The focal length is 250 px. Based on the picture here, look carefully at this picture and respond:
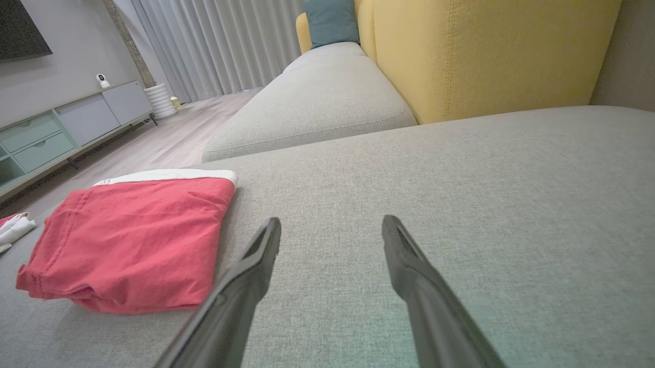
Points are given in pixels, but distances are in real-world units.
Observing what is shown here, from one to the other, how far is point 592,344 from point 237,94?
3.89m

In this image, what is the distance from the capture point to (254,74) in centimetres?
344.5

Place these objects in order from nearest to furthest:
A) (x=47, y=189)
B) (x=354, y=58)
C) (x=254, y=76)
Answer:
(x=354, y=58)
(x=47, y=189)
(x=254, y=76)

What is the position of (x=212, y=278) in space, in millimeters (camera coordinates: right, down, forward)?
(-88, 56, 191)

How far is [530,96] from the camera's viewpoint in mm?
456

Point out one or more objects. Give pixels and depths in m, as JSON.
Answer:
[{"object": "garment", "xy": [128, 240], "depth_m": 0.202}, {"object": "yellow backrest", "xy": [486, 56], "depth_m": 0.427}]

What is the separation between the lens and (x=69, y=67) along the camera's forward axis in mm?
2213

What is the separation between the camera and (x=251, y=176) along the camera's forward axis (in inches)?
13.20

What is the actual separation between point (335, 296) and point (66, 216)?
250mm

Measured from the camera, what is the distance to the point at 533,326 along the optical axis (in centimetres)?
13.3

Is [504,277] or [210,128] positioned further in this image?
[210,128]

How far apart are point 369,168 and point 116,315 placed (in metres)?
0.27

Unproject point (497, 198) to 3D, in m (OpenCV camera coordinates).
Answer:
(0.142, -0.006, 0.210)

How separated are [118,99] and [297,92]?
2.55 meters

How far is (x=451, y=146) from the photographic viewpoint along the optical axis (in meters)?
0.30

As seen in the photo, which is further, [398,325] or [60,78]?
[60,78]

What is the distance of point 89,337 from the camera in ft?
0.61

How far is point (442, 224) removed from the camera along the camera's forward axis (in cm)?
19.7
